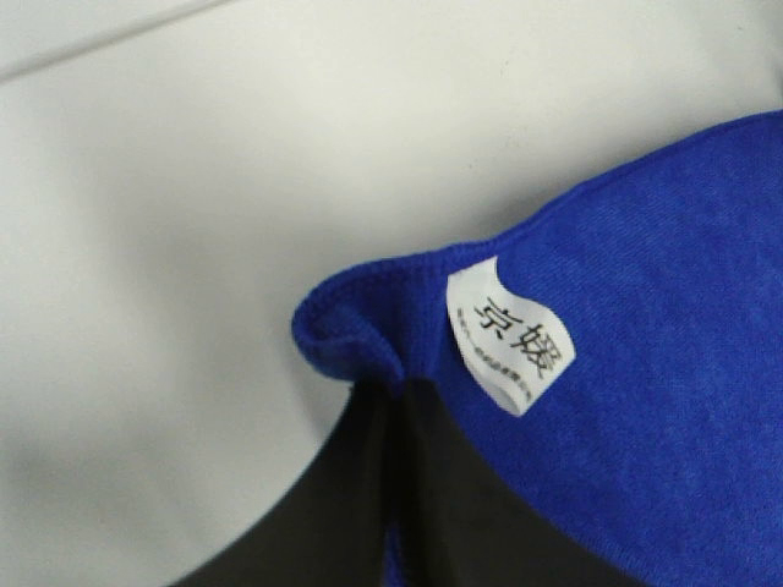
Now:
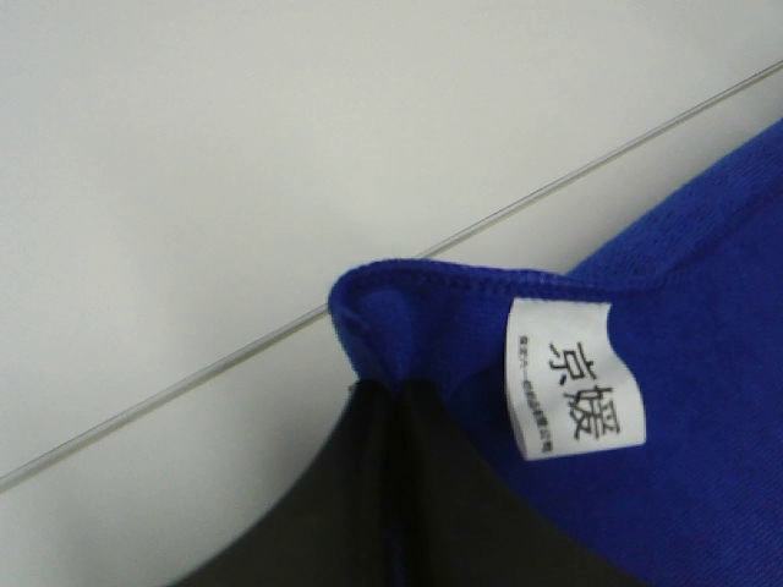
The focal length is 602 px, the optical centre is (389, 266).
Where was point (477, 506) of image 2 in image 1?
on the gripper
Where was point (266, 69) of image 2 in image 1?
out of view
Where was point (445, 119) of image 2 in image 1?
out of view
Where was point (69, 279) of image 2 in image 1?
out of view
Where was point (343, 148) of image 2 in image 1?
out of view
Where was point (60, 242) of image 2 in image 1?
out of view
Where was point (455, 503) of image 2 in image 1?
on the gripper
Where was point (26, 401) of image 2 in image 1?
out of view
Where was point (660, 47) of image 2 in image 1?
out of view
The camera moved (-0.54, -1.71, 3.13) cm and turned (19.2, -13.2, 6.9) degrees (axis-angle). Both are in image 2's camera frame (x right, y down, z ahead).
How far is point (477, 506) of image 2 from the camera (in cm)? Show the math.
Same point in image 1: it moves with the camera, so can't triangulate
Depth ≈ 7.5 cm
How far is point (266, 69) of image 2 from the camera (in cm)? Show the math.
Same point in image 1: out of view, so can't triangulate
Depth ≈ 27.0 cm
